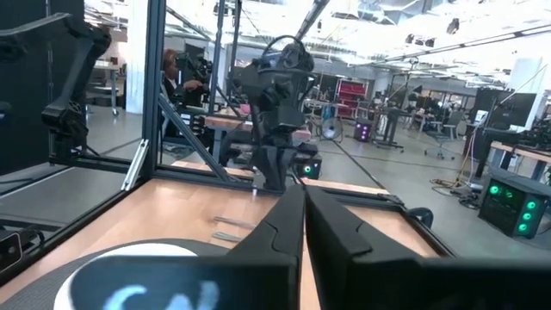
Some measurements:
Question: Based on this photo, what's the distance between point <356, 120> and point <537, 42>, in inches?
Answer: 108.4 in.

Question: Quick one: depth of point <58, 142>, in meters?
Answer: 0.845 m.

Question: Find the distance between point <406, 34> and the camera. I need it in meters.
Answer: 4.518 m.

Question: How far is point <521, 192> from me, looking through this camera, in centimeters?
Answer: 260.5 cm.

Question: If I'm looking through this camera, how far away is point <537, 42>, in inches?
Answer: 155.8 in.

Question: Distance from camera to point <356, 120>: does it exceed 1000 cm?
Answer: No.

